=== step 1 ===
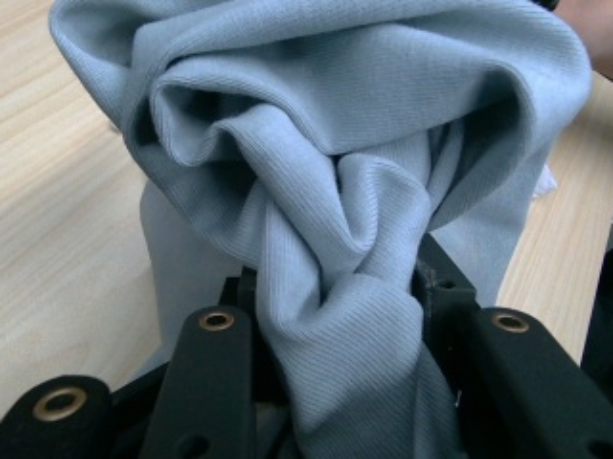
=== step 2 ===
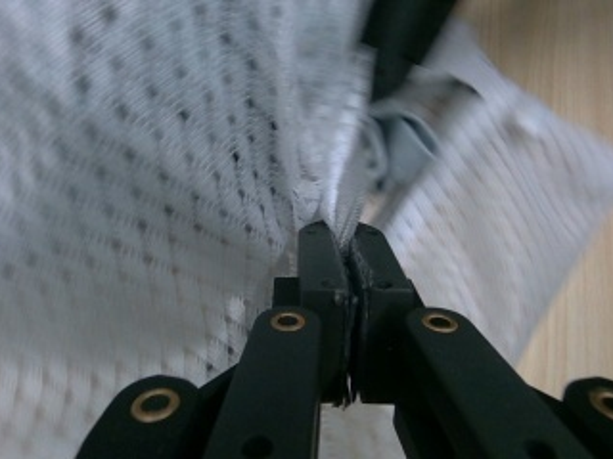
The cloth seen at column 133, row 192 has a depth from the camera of fourteen centimetres.
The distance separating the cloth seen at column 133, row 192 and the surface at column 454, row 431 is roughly twelve centimetres.
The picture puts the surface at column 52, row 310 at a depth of thirteen centimetres.
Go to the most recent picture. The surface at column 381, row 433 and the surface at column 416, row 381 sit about six centimetres from each other.
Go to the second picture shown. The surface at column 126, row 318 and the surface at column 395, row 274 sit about nine centimetres from each other.
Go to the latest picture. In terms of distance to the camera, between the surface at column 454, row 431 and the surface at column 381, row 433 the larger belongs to the surface at column 381, row 433.
